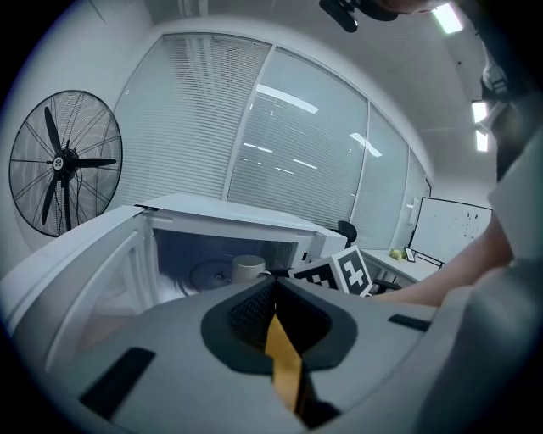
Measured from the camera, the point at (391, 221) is 1336 millimetres away.
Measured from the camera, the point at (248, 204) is 825 millimetres away.
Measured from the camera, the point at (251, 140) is 748 millimetres away.
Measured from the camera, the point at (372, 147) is 1030 millimetres away.
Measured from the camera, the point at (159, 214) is 156 millimetres away.
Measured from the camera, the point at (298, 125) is 805 millimetres away.
